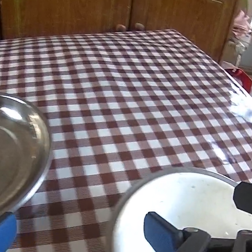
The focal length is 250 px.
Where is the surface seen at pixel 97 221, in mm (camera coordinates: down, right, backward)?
(94, -26, -237)

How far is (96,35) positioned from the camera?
2.090ft

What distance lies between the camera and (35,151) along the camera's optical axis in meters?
0.272

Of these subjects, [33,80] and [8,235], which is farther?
[33,80]

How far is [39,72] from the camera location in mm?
437

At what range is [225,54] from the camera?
919 mm

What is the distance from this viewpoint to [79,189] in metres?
0.263

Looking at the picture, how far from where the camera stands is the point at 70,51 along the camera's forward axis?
0.513m

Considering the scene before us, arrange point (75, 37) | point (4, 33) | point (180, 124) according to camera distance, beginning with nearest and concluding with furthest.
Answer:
point (180, 124), point (75, 37), point (4, 33)

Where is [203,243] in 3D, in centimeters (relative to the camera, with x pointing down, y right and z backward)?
(4.4, 3.2, -8.8)

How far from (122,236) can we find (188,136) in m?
0.223

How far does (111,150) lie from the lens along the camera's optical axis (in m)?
0.317

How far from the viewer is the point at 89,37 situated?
0.610 meters

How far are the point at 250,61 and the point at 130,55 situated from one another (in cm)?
164.4

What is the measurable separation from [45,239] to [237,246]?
0.186 metres

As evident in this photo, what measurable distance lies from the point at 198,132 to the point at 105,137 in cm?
14.4

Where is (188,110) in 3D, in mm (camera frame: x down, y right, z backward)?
(-28, 105, -418)

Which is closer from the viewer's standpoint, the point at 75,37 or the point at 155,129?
the point at 155,129

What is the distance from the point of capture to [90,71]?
1.512 ft

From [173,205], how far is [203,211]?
0.029m

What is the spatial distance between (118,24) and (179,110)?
44.9cm

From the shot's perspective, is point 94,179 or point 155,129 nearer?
point 94,179

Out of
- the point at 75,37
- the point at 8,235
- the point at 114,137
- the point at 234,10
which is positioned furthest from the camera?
the point at 234,10
